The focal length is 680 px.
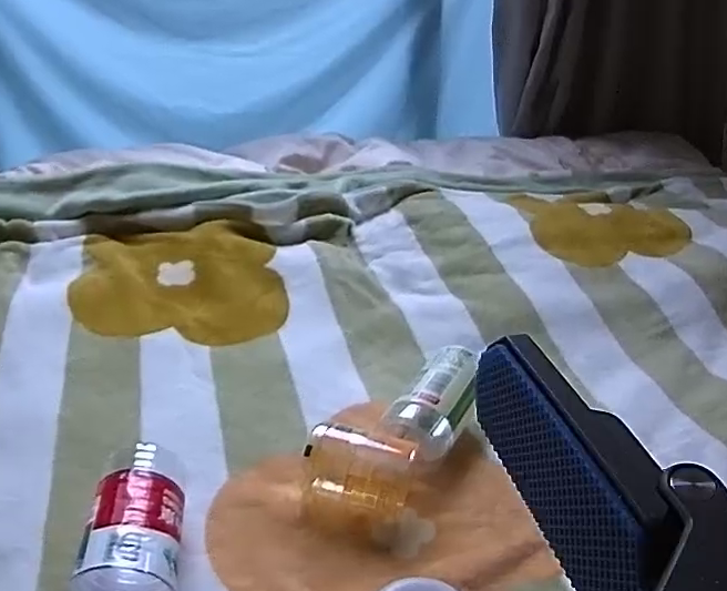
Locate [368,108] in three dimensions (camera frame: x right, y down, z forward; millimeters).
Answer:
(15, -383, 1380)

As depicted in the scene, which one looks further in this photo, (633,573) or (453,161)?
(453,161)

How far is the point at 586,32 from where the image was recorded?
126.9 cm

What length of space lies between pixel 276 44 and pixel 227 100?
14.6cm

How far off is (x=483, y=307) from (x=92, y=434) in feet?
1.390

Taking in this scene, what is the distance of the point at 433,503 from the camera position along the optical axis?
0.523 metres

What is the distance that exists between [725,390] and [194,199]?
67.4 centimetres

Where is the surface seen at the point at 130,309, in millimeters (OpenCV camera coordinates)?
(-243, 19, 692)

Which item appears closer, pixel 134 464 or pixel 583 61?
pixel 134 464

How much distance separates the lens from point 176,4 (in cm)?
115.7

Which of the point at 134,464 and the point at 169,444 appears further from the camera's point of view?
the point at 169,444

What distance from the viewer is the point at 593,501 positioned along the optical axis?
89mm

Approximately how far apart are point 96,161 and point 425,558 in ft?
2.391

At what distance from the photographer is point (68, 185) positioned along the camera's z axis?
0.843m

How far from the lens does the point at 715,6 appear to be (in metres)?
1.271

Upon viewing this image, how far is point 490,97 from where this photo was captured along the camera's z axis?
1418 millimetres

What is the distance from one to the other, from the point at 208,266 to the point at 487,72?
2.894 ft

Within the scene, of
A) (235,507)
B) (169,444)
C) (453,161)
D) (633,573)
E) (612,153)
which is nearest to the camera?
(633,573)

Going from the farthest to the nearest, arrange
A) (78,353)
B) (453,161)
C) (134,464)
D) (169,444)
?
(453,161) > (78,353) > (169,444) > (134,464)

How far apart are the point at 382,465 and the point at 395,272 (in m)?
0.361

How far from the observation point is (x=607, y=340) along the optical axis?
71.6cm

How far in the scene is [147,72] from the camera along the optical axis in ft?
3.929

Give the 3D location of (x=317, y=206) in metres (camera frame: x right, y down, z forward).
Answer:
(-0.060, -0.115, 0.884)
